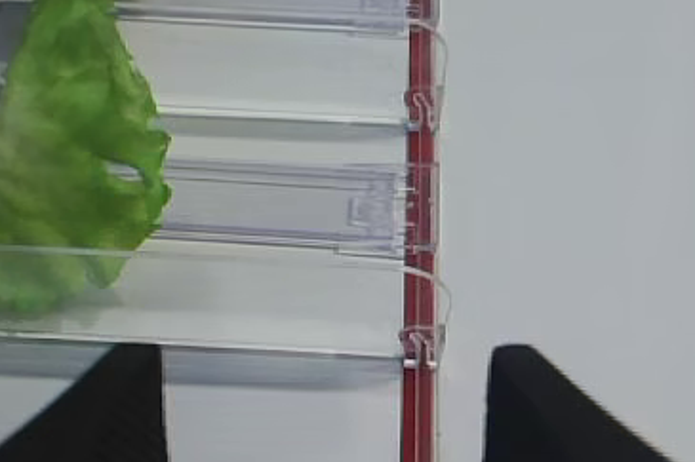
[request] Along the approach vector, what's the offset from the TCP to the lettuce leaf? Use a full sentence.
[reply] The gripper's remaining advance to be level with the lettuce leaf is 6.8 in.
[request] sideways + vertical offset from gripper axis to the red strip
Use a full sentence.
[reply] To aim the arm at the red strip, jog it 1.2 in to the right and 4.3 in down.
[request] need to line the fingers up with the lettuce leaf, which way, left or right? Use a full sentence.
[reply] With respect to the fingers, the lettuce leaf is located on the left.
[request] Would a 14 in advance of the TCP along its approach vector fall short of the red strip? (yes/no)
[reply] No.
